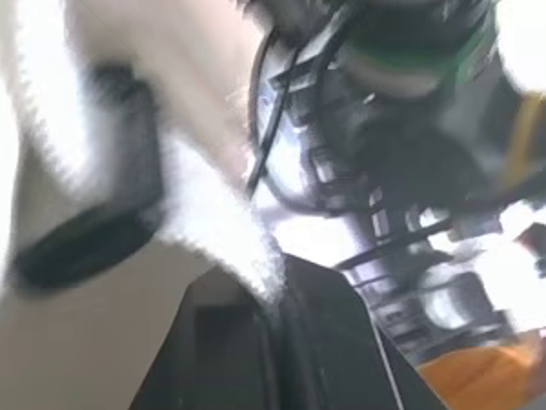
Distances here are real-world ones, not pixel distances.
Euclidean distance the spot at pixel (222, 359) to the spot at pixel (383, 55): 24.7 cm
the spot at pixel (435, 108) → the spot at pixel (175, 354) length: 27.1 cm
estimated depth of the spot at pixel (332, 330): 7.1 cm
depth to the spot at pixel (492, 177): 33.8 cm
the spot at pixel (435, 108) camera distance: 32.2 cm
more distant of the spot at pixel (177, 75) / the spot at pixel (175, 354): the spot at pixel (177, 75)
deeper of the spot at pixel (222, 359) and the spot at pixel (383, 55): the spot at pixel (383, 55)
